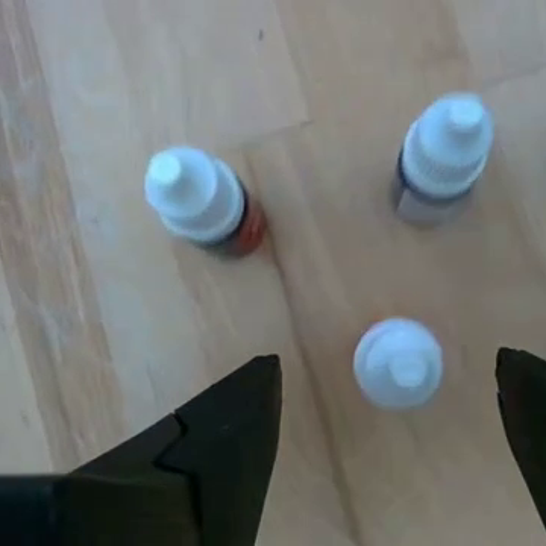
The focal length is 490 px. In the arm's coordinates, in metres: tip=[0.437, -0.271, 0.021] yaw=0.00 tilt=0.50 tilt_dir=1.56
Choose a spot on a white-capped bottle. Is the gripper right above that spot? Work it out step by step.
White-capped bottle: pixel (398, 364)
Where the gripper would land: (385, 363)
Gap right in the picture: about -0.001 m
Gap up in the picture: about 0.000 m
Picture right, in the arm's axes = (cos(yaw), sin(yaw)) = (cos(0.00), sin(0.00)) = (1.000, 0.000)
Picture up, in the arm's axes = (-sin(yaw), cos(yaw)) = (0.000, 1.000)
Move = gap right * picture right + gap up * picture up = -0.001 * (1.000, 0.000) + 0.000 * (0.000, 1.000) = (-0.001, 0.000) m
Target = tip + move = (0.437, -0.271) + (-0.001, 0.000) = (0.436, -0.271) m
Length of the move = sqrt((-0.001)^2 + 0.000^2) = 0.001 m
Lined up (within 0.02 m)? 0.001 < 0.02, so yes
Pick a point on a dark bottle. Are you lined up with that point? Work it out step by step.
Dark bottle: pixel (443, 158)
Where the gripper would land: (385, 363)
Gap right in the picture: about 0.009 m
Gap up in the picture: about 0.038 m
Picture right, in the arm's axes = (cos(yaw), sin(yaw)) = (cos(0.00), sin(0.00)) = (1.000, 0.000)
Picture up, in the arm's axes = (-sin(yaw), cos(yaw)) = (0.000, 1.000)
Move = gap right * picture right + gap up * picture up = 0.009 * (1.000, 0.000) + 0.038 * (0.000, 1.000) = (0.009, 0.038) m
Target = tip + move = (0.437, -0.271) + (0.009, 0.038) = (0.446, -0.233) m
Length of the move = sqrt(0.009^2 + 0.038^2) = 0.039 m
Lined up (within 0.02 m)? 0.039 >= 0.02, so no
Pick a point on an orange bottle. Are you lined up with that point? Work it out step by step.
Orange bottle: pixel (200, 200)
Where the gripper would land: (385, 363)
Gap right in the picture: about -0.037 m
Gap up in the picture: about 0.031 m
Picture right, in the arm's axes = (cos(yaw), sin(yaw)) = (cos(0.00), sin(0.00)) = (1.000, 0.000)
Picture up, in the arm's axes = (-sin(yaw), cos(yaw)) = (0.000, 1.000)
Move = gap right * picture right + gap up * picture up = -0.037 * (1.000, 0.000) + 0.031 * (0.000, 1.000) = (-0.037, 0.031) m
Target = tip + move = (0.437, -0.271) + (-0.037, 0.031) = (0.400, -0.240) m
Length of the move = sqrt((-0.037)^2 + 0.031^2) = 0.048 m
Lined up (within 0.02 m)? 0.048 >= 0.02, so no
